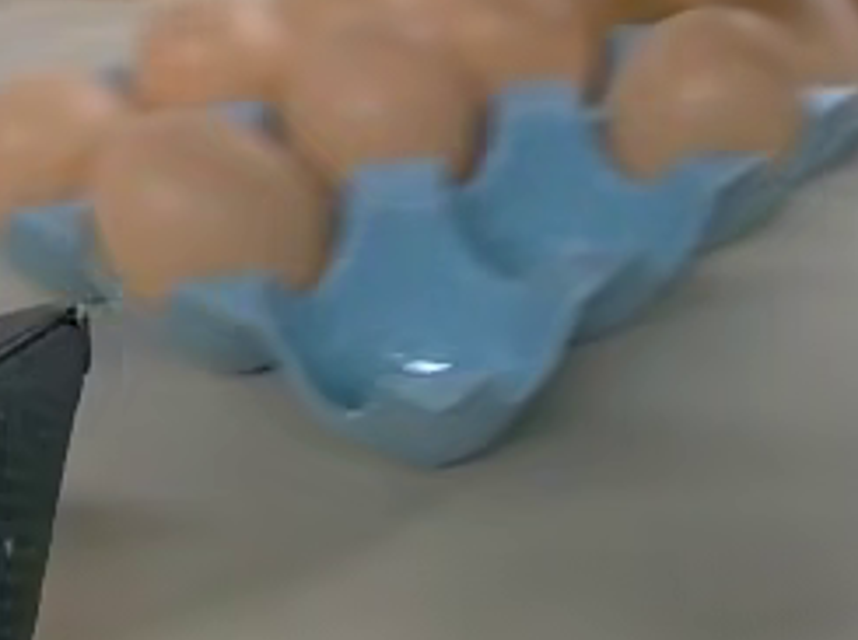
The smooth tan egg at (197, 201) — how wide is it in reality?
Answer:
Just about 4.2cm.
